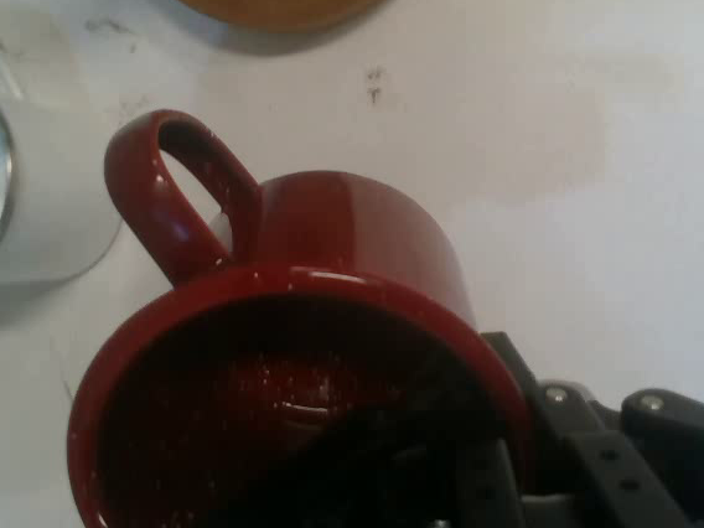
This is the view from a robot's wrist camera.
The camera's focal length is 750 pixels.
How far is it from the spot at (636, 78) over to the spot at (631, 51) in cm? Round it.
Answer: Approx. 1 centimeter.
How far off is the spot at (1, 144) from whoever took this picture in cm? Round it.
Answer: Approx. 28 centimeters.
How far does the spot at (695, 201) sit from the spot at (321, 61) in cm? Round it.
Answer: Approx. 16 centimeters.
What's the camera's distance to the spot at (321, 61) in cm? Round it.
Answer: Approx. 32 centimeters.
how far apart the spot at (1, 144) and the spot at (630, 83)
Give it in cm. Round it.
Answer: Approx. 24 centimeters.
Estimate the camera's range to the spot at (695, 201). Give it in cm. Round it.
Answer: Approx. 28 centimeters.
